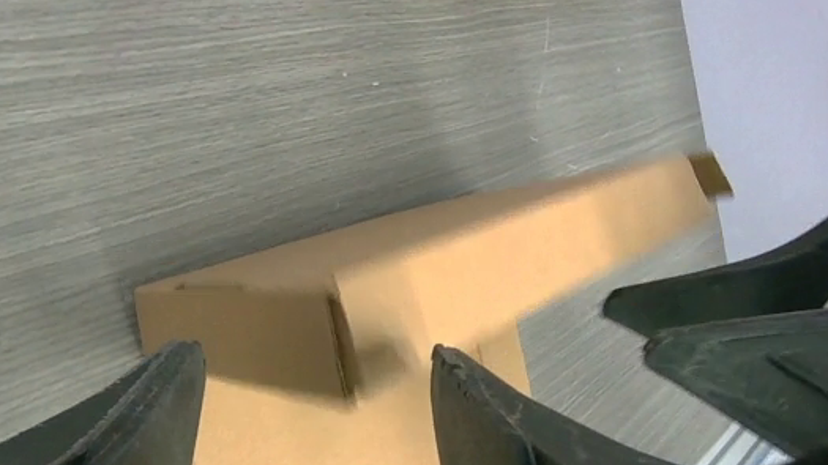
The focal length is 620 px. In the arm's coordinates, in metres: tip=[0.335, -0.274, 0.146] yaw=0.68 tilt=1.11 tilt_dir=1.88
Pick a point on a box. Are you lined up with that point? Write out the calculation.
Box: pixel (319, 328)
Where the gripper would land, going straight down: (306, 356)
Error right in the image ≈ 0.001 m
Error up in the image ≈ 0.007 m
Image right, in the arm's axes = (cos(yaw), sin(yaw)) = (cos(0.68), sin(0.68)) = (0.778, 0.629)
Image up, in the arm's axes = (-sin(yaw), cos(yaw)) = (-0.629, 0.778)
Move = error right * image right + error up * image up = 0.001 * (0.778, 0.629) + 0.007 * (-0.629, 0.778) = (-0.004, 0.006) m
Goal = tip + move = (0.335, -0.274) + (-0.004, 0.006) = (0.331, -0.268) m
Distance to move = sqrt((-0.004)^2 + 0.006^2) = 0.007 m
Lined up (within 0.02 m)? 0.007 < 0.02, so yes
